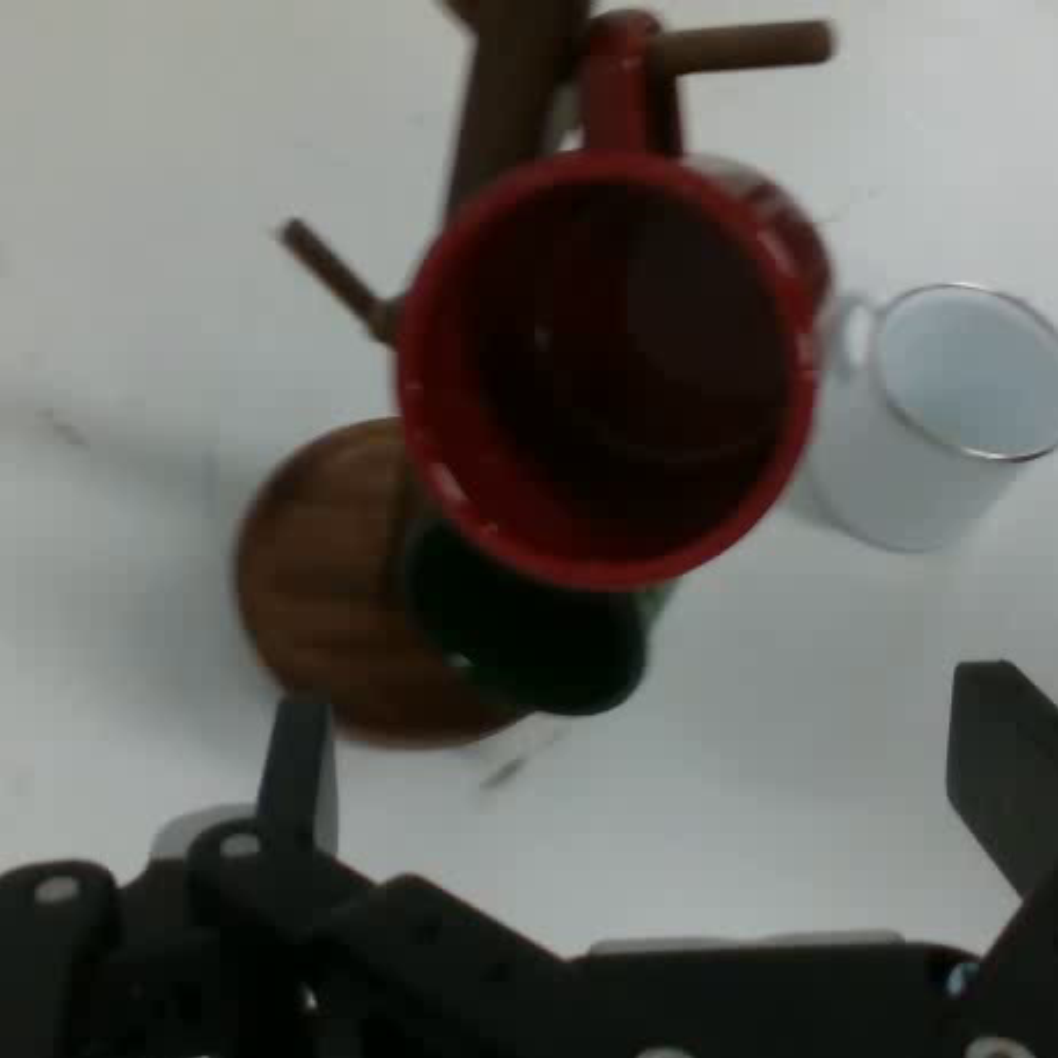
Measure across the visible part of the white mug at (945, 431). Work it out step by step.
True span ≈ 10.5 cm
Edges: (926, 550), (970, 287)
Span in the image = √((970 − 926)² + (550 − 287)²) = 267 px
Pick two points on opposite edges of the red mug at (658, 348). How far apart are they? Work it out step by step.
True span ≈ 9.1 cm
Edges: (462, 209), (799, 449)
Span in the image = √((799 − 462)² + (449 − 209)²) = 414 px
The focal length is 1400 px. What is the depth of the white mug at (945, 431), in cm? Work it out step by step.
Depth = focal length × true span ÷ span in the image = 1400 × 10.5 ÷ 267 = 55.1 cm
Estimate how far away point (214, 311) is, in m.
0.600
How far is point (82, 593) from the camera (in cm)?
52.7
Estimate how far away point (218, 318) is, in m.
0.599
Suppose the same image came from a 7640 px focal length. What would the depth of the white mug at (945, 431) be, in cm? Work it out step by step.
Depth = focal length × true span ÷ span in the image = 7640 × 10.5 ÷ 267 = 300.4 cm
